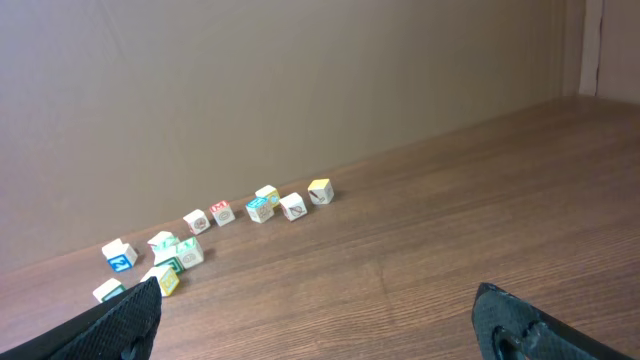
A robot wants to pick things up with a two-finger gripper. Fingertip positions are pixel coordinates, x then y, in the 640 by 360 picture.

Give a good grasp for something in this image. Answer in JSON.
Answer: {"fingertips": [[305, 197], [340, 195]]}

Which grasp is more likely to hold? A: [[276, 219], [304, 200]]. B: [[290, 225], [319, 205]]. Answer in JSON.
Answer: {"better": "A", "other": "slips"}

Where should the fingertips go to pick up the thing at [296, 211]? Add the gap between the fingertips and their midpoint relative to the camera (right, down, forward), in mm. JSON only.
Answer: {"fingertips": [[278, 217], [310, 203]], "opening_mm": 55, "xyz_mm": [-35, 50, 523]}

